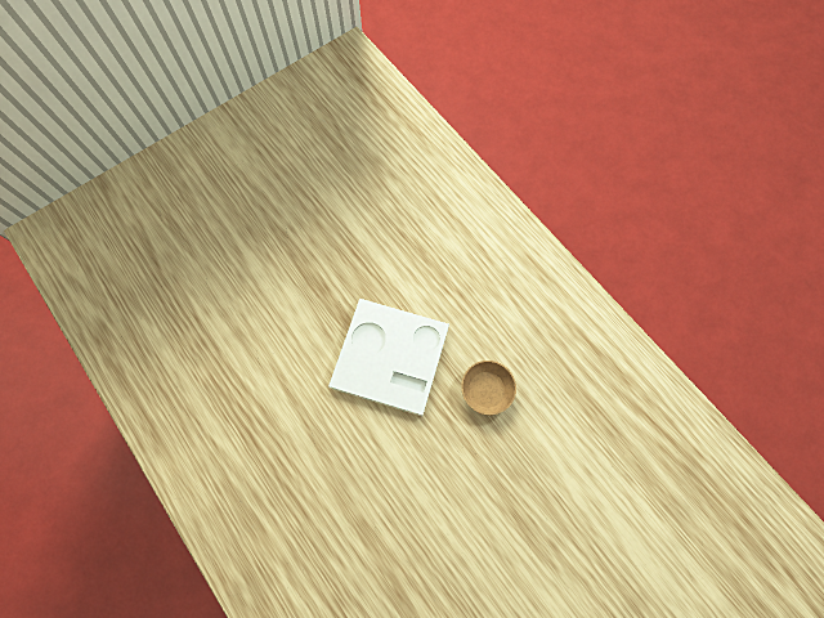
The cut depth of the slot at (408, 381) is 1 centimeter.
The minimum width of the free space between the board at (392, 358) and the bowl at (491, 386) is 4 centimeters.
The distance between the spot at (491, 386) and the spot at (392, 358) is 16 centimeters.
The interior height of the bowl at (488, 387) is 2 centimeters.
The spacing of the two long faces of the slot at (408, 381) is 2 centimeters.
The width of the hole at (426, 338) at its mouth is 4 centimeters.
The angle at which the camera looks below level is 71 degrees.
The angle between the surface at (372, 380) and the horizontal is 0 degrees.
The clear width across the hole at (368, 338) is 5 centimeters.
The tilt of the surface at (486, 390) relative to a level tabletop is 0 degrees.
